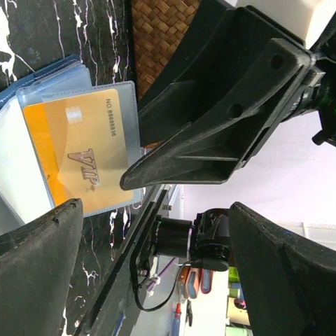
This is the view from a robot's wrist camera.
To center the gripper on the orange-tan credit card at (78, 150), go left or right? Left.
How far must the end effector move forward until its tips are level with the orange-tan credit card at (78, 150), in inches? 1.9 inches.
